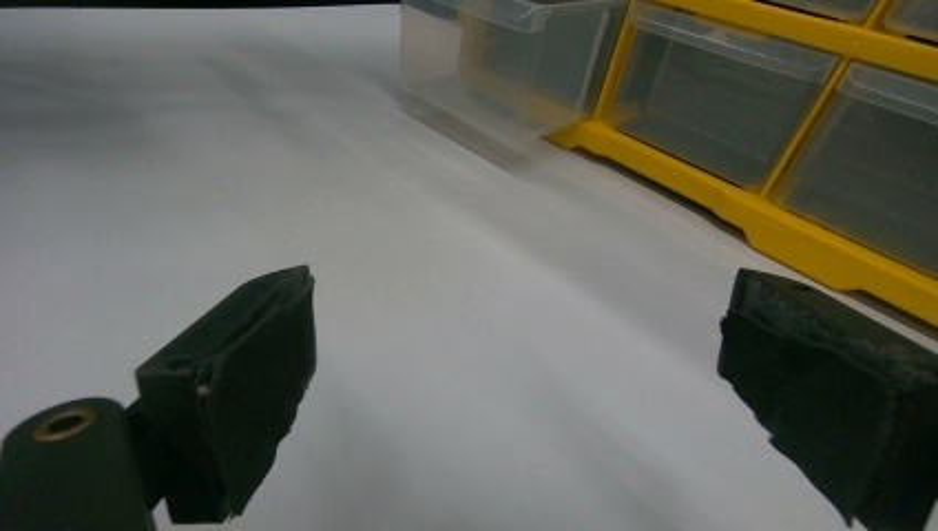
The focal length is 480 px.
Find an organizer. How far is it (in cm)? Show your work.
Location: (717, 94)
Edge pixels: (625, 71), (796, 123)
Span in the image = √((796 - 625)² + (123 - 71)²) = 179 px
Real span ≈ 10.5 cm
Distance = focal length × real span / span in the image = 480 × 10.5 / 179 = 28.2 cm
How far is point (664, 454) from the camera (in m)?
0.166
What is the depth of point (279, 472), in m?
0.143
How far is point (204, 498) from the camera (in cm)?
6.5
